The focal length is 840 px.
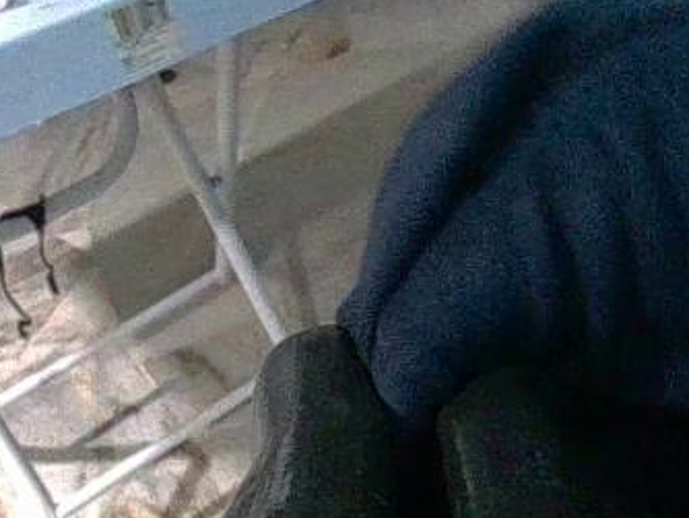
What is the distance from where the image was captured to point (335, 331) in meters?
0.088

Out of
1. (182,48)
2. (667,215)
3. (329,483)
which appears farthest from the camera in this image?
(182,48)

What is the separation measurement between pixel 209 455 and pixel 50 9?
820 mm

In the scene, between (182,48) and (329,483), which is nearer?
(329,483)

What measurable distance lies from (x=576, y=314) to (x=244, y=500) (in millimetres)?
39

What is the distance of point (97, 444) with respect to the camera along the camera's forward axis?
117.4cm

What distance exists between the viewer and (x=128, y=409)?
47.82 inches

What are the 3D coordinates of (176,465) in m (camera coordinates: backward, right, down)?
(-1.119, -0.231, 0.283)

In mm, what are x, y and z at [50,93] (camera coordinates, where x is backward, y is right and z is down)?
(-400, -139, -77)

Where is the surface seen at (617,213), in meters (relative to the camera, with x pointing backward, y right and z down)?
(-0.087, 0.028, -0.005)

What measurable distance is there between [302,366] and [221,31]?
1.266 ft

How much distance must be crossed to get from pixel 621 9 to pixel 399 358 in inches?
1.97

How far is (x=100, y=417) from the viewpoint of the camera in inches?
47.68

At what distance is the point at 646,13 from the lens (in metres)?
0.097

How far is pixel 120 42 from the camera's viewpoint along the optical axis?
41.0 centimetres

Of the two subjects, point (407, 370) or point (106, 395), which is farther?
point (106, 395)

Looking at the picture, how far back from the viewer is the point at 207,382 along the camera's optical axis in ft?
4.047

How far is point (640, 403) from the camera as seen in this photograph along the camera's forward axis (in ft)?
0.304

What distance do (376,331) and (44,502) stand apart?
908 millimetres

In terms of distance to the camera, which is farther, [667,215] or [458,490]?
[667,215]

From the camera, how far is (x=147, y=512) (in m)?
1.065

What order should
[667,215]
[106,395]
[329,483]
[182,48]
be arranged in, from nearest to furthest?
[329,483] → [667,215] → [182,48] → [106,395]

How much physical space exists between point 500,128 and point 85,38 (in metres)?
0.350
